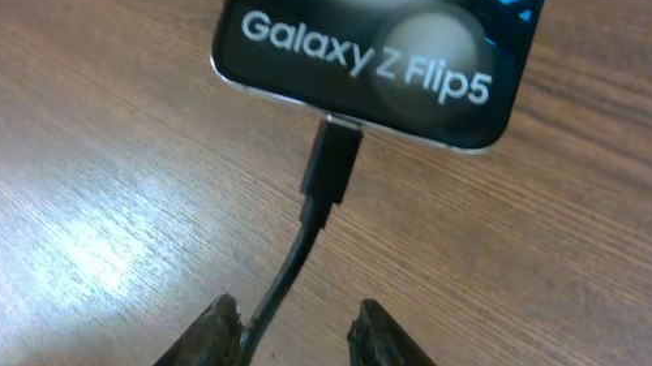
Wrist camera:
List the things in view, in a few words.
Phone, black cable, wood-grain surface, gripper fingers

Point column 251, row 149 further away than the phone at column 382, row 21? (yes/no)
yes

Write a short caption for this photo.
A black cable is plugged into a phone on a brown wood-grain surface.

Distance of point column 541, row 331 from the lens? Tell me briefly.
Somewhere near 16.8 cm.

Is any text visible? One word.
Yes

